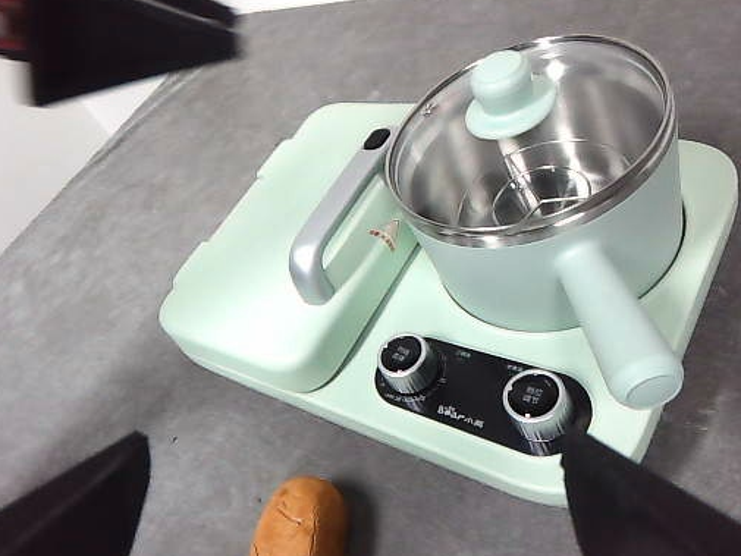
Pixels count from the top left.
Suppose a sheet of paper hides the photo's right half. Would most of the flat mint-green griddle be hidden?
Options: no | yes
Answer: no
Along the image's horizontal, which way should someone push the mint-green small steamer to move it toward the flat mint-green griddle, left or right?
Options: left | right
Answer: left
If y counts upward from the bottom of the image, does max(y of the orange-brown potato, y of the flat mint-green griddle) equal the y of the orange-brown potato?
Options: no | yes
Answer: no
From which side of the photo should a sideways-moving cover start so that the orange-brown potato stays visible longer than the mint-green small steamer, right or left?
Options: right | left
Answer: right
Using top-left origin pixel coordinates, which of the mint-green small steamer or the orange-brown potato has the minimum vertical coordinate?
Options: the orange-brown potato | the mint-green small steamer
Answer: the mint-green small steamer
